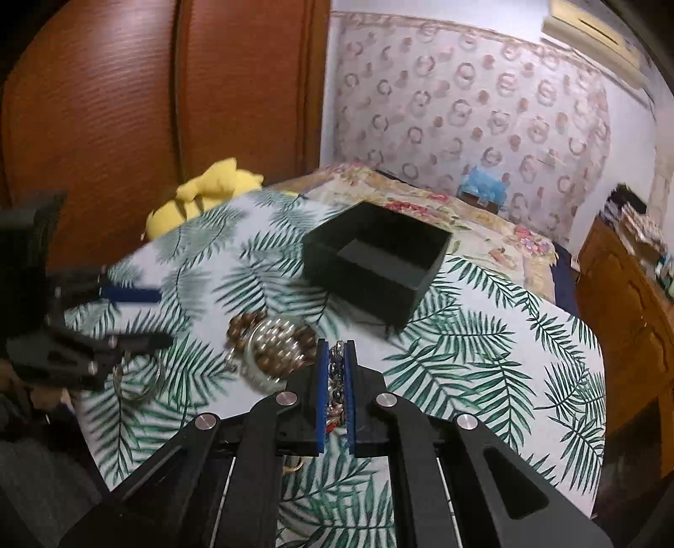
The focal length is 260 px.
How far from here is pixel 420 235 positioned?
30.7 cm

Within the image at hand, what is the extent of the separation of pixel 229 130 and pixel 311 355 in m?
1.071

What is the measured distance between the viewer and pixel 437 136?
1.670 m

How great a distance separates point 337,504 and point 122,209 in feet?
3.361

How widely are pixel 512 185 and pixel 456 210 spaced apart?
897 millimetres

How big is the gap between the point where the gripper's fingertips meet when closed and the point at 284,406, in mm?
56

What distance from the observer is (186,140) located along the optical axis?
74.6cm

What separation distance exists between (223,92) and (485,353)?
1.159 m

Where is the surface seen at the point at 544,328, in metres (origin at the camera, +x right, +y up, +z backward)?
(0.265, -0.056, -0.249)

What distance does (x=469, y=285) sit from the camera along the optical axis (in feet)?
0.996

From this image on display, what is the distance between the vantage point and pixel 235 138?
93.6 cm

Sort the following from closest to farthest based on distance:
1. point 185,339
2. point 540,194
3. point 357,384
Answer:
point 357,384 → point 185,339 → point 540,194

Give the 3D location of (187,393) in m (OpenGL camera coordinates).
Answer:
(-0.128, -0.094, -0.183)

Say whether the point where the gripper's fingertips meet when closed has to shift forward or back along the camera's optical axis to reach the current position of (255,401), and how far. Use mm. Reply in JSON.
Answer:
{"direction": "forward", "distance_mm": 58}

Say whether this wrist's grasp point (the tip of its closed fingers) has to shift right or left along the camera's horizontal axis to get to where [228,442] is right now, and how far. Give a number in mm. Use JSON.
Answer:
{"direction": "left", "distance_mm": 33}

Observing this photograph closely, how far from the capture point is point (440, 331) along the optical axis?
248 mm

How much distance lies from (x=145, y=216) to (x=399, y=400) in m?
1.058

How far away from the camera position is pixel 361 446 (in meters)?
0.066

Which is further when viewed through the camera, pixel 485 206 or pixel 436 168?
pixel 436 168

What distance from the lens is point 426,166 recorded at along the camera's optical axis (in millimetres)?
1861

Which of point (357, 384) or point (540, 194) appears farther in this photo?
point (540, 194)

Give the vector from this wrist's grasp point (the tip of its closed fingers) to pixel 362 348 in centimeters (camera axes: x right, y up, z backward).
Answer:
(2.3, -2.2, -10.3)

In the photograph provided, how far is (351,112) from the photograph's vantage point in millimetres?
1911

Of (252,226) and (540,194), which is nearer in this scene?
(252,226)

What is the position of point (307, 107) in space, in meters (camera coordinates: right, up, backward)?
(-0.154, 0.975, -1.186)

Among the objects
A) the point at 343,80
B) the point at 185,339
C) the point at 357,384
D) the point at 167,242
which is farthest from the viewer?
the point at 343,80

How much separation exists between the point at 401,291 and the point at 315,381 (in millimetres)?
145
